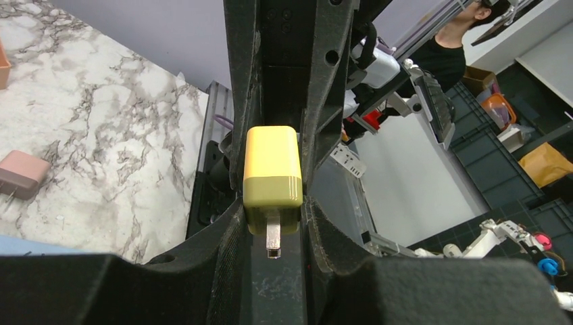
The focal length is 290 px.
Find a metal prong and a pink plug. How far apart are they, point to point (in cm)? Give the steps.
Metal prong: pixel (273, 237), depth ≈ 12.7 cm
Pink plug: pixel (20, 175), depth ≈ 33.2 cm
Gap in the image plane ≈ 30.1 cm
Depth gap = 33.2 − 12.7 = 20.5 cm
Total distance = √(gap in the image plane² + depth gap²) = √(30.1² + 20.5²) = 36.4 cm
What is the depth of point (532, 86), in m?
2.344
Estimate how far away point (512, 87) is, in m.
2.441
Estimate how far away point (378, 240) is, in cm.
81.5
